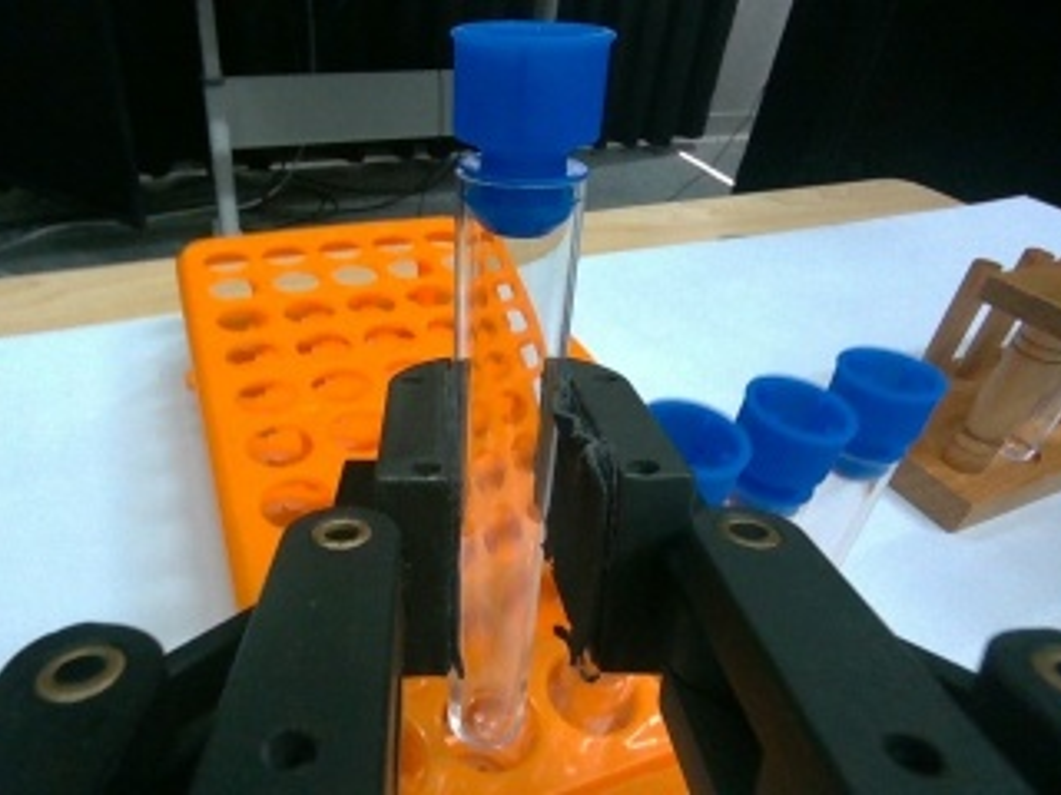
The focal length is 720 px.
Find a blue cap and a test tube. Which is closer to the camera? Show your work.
Blue cap: at (886, 382), depth ≈ 11.7 cm
Test tube: at (528, 64), depth ≈ 6.0 cm
Comparison: 6.0 < 11.7
Closer: test tube
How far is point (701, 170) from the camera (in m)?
2.373
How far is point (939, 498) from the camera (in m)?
0.253
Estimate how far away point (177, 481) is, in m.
0.248
